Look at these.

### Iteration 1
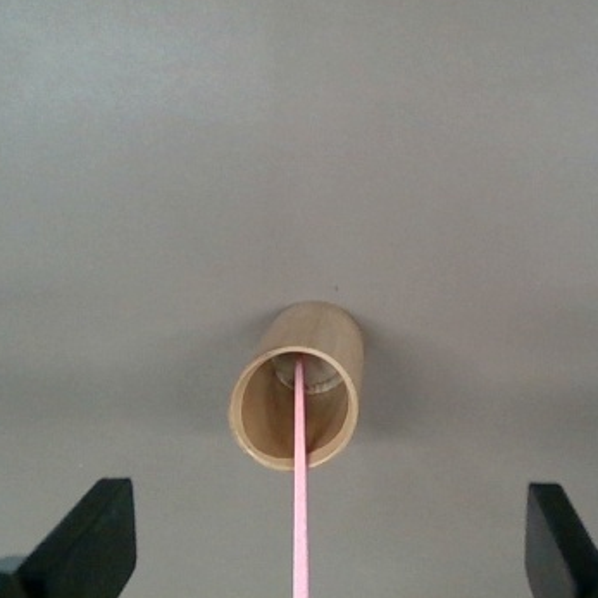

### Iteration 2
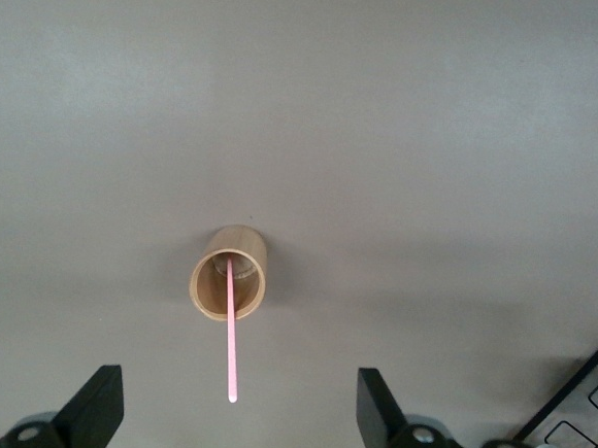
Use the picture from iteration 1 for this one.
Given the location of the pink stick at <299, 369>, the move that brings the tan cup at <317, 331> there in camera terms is 0.018 m left, 0.032 m down and 0.039 m forward.
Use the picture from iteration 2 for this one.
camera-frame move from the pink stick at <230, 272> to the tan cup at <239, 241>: 0.012 m right, 0.037 m up and 0.019 m back
